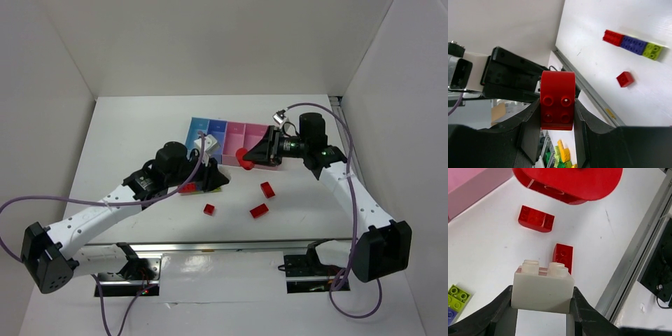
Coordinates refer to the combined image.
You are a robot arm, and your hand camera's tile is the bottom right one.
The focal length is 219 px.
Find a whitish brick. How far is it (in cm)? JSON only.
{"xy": [541, 290], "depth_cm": 12.1}
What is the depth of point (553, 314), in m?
0.38
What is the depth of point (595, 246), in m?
0.43
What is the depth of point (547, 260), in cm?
39.8
